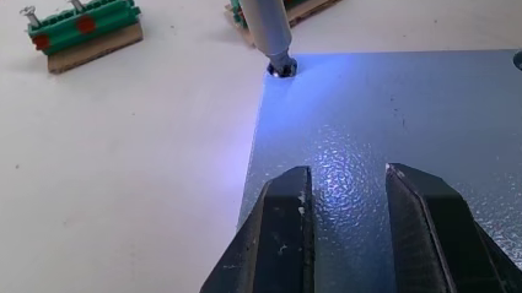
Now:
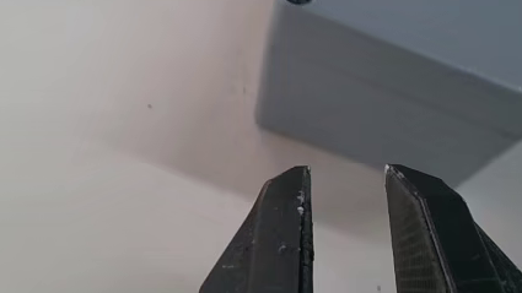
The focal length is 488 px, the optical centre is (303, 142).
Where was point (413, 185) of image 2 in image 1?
on the gripper
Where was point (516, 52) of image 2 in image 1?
out of view
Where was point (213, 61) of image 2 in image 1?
out of view
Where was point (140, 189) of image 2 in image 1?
out of view
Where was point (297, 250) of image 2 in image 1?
on the gripper
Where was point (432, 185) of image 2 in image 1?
on the gripper
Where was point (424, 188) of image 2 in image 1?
on the gripper
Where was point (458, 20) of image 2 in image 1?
hidden
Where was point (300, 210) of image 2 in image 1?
on the gripper
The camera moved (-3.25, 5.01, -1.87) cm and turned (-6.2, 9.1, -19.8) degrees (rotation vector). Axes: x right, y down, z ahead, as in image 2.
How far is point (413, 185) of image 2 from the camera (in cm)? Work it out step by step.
Match in image 1: it moves with the camera, so can't triangulate
Estimated depth: about 8.1 cm
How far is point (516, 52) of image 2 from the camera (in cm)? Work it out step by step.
Match in image 1: out of view, so can't triangulate
Estimated depth: about 11.7 cm
